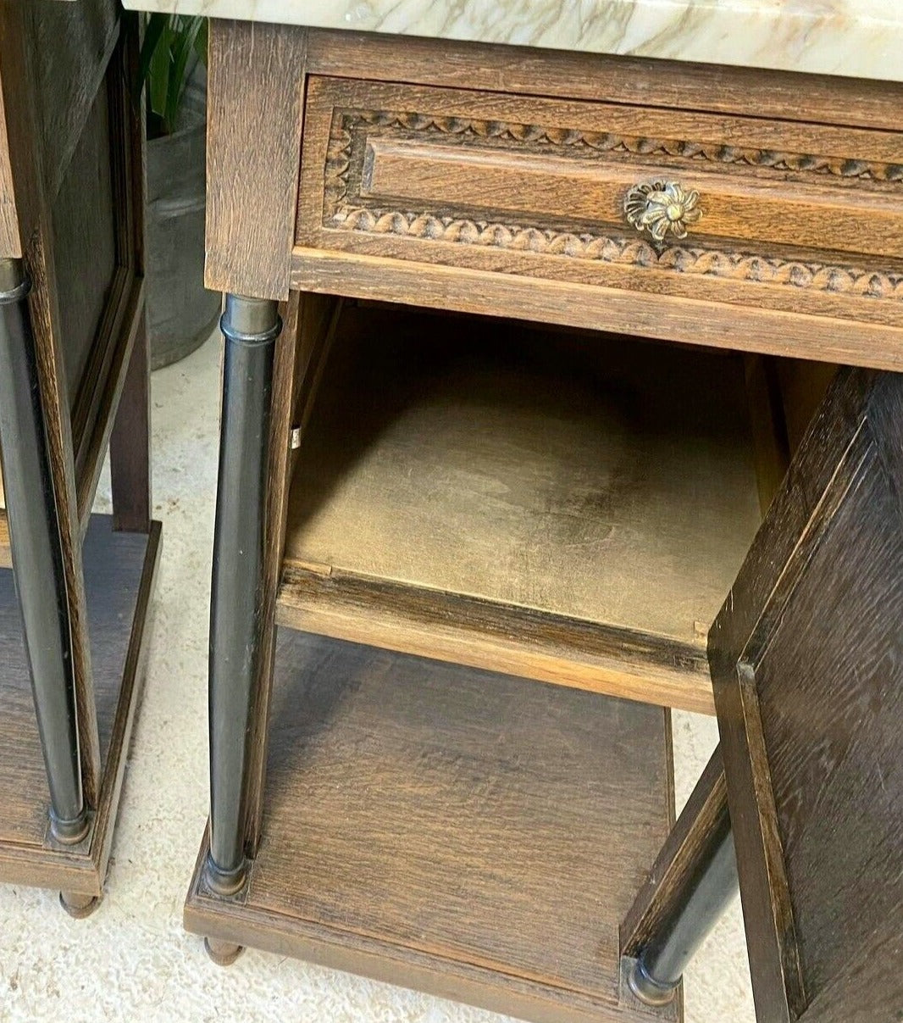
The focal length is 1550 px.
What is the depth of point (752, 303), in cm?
96.3
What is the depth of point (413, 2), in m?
0.87
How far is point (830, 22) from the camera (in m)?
0.85
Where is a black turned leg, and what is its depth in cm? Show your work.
Position in the image: (238, 573)
Endpoints: (222, 892), (251, 299)
Size in the image = √((251 − 222)² + (892 − 299)²) = 594 px
True size ≈ 42.2 cm
Depth = focal length × true size / size in the image = 1550 × 42.2 / 594 = 110.1 cm
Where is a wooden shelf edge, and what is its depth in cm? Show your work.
Position in the image: (497, 636)
Endpoints: (279, 593), (709, 682)
Size in the image = √((709 − 279)² + (682 − 593)²) = 439 px
True size ≈ 32.7 cm
Depth = focal length × true size / size in the image = 1550 × 32.7 / 439 = 115.5 cm
